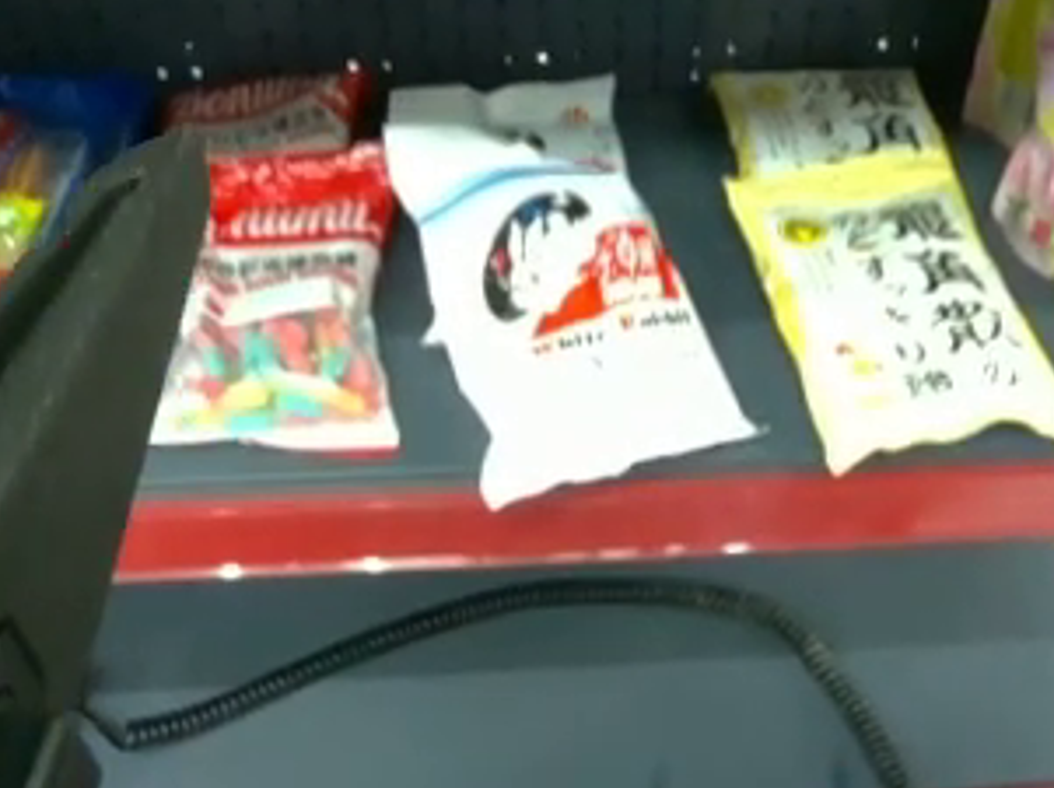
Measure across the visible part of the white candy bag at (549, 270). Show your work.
Actual size ≈ 11.2 cm
Edges: (434, 311), (656, 234)
Size in pixels = sqrt((656 - 434)^2 + (311 - 234)^2) = 235 px
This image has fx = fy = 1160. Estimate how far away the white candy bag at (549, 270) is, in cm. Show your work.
Distance = focal length * actual size / size in pixels = 1160 * 11.2 / 235 = 55.3 cm
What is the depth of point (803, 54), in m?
0.695
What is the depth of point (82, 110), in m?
0.653
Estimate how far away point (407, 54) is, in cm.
68.3
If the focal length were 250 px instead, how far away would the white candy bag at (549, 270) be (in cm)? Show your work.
Distance = focal length * actual size / size in pixels = 250 * 11.2 / 235 = 11.9 cm
